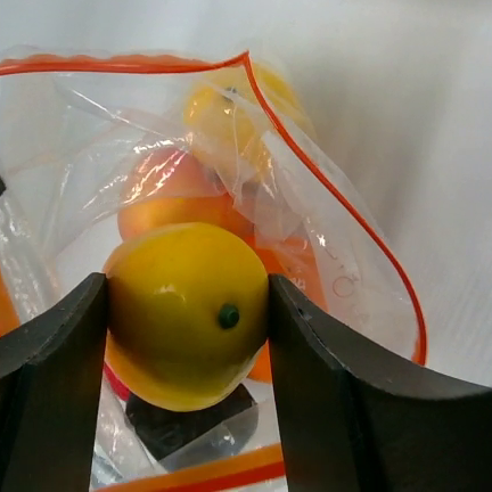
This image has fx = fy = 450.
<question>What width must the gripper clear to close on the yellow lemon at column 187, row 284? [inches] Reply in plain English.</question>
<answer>The physical width of the yellow lemon at column 187, row 284 comes out to 1.8 inches.</answer>
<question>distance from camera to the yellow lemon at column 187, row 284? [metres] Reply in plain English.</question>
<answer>Relative to the camera, the yellow lemon at column 187, row 284 sits at a depth of 0.123 metres.</answer>
